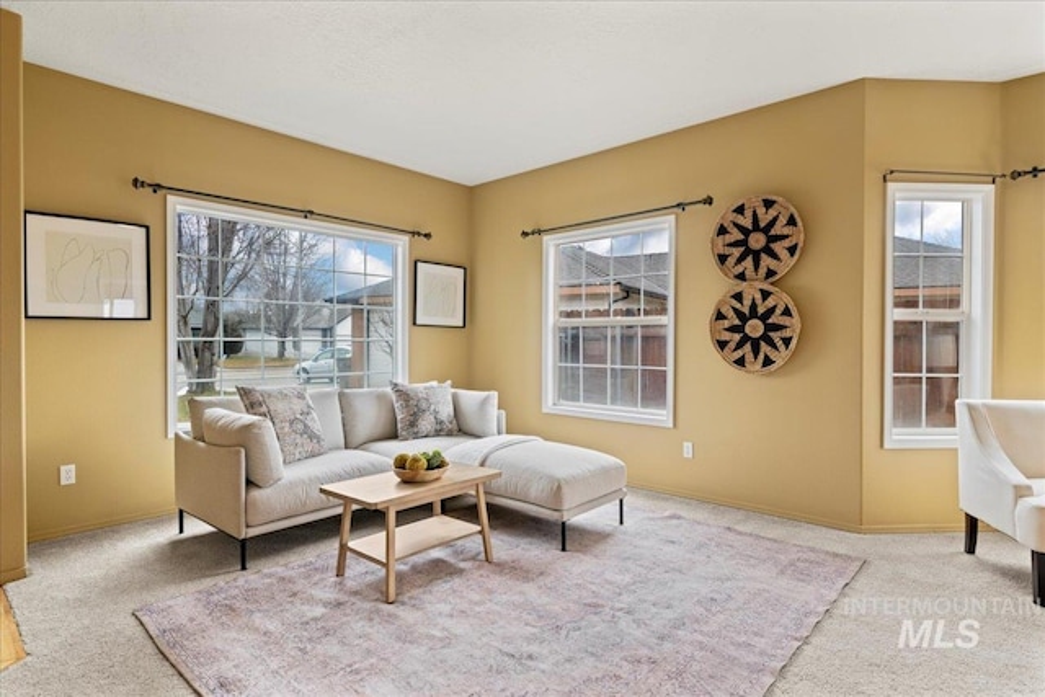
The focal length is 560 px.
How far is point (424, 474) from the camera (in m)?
2.857
